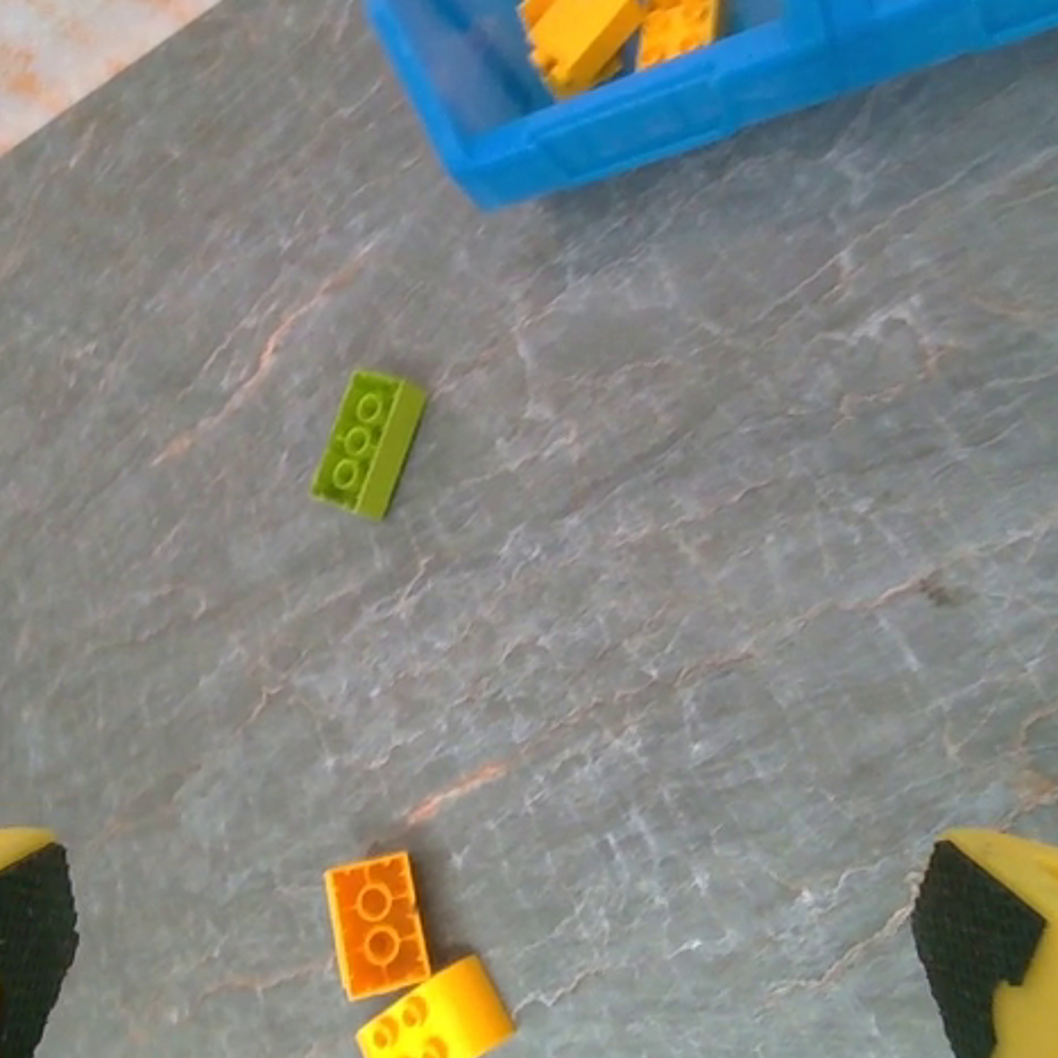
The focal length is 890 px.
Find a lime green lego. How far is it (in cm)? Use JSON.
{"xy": [356, 476], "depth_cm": 40.1}
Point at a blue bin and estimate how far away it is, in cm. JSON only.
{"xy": [513, 146], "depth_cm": 33.3}
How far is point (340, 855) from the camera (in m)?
0.389
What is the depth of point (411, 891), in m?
0.349
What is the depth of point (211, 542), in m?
0.473
